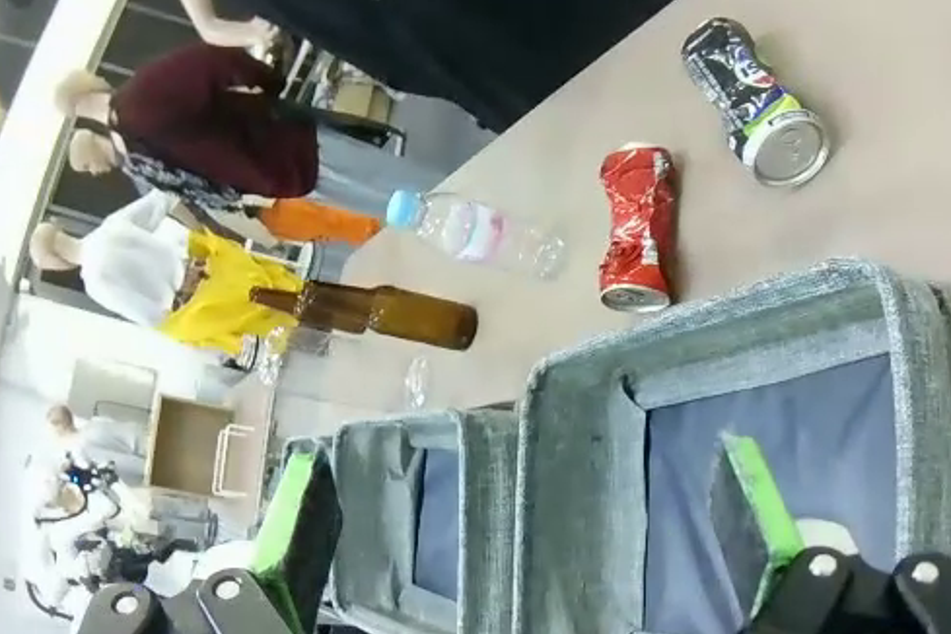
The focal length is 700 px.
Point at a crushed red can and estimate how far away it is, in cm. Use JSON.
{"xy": [634, 176], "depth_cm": 52.3}
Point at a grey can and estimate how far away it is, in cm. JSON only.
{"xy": [778, 137], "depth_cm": 39.1}
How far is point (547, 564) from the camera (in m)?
0.46
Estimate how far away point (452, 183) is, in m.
0.94
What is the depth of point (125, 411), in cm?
440.0
